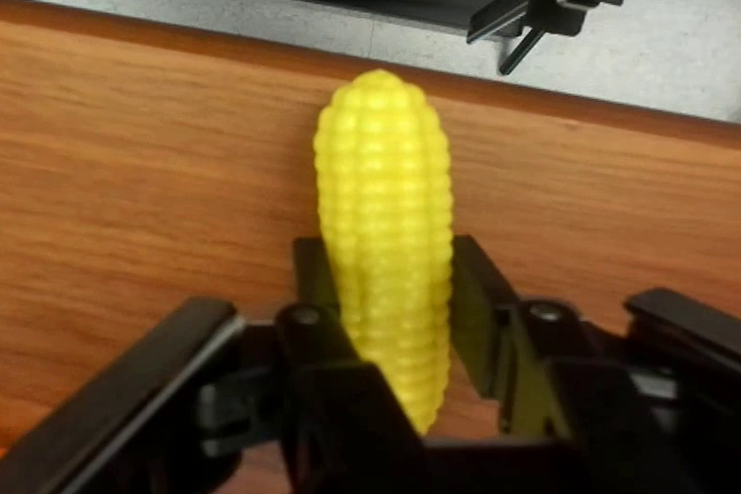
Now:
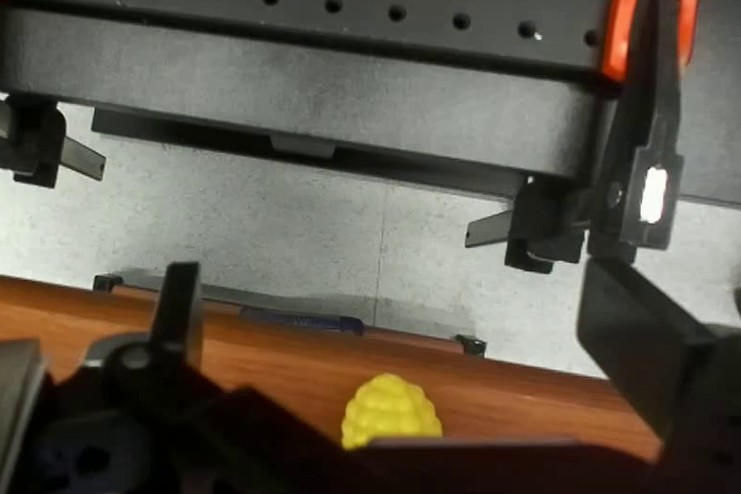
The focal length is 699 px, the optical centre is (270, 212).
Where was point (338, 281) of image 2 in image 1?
hidden
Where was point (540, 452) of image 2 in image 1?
on the gripper
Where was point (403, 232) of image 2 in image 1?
hidden
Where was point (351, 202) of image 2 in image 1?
[334, 39]
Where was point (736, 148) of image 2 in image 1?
out of view
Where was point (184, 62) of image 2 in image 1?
out of view
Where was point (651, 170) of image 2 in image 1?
out of view
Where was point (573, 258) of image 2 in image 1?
out of view
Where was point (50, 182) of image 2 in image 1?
out of view
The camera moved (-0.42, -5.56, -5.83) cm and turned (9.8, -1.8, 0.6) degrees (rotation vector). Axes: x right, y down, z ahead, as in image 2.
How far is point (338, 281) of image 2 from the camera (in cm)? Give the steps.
Match in image 1: hidden, so can't triangulate
Depth by eye ≈ 102.0 cm
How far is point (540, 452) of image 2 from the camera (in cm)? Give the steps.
Match in image 1: it moves with the camera, so can't triangulate
Depth by eye ≈ 9.5 cm
